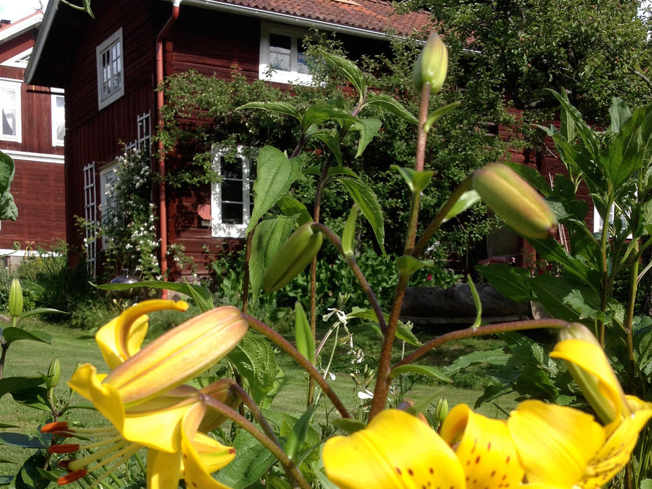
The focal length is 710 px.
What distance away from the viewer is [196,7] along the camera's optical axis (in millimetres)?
11215

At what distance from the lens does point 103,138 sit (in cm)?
1340

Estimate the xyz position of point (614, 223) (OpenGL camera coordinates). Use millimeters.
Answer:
(570, 41, -1399)

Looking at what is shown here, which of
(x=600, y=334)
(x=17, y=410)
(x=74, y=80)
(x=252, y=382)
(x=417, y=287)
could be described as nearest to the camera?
(x=252, y=382)

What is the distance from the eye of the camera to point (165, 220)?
35.3 ft

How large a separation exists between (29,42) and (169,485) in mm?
24298

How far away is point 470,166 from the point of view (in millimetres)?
10700

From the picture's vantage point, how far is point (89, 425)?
3.90 m

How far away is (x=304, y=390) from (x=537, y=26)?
6032 mm

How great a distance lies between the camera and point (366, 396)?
5.27 ft

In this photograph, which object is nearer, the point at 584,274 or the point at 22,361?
the point at 584,274

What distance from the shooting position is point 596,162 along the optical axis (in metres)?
1.29

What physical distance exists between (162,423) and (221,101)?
405 inches

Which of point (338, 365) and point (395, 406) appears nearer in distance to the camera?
point (395, 406)

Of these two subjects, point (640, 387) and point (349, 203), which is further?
point (349, 203)

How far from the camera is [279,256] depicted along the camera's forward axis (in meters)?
0.71

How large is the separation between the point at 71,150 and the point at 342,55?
694cm

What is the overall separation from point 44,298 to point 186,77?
4.37m

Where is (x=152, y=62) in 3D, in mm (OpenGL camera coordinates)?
(-2792, 2920, -11357)

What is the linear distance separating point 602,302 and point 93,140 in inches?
540

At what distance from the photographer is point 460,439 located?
545mm

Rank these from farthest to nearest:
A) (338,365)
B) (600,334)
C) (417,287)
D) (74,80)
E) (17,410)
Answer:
(74,80)
(417,287)
(338,365)
(17,410)
(600,334)

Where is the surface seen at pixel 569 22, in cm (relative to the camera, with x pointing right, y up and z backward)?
(311, 283, -908)
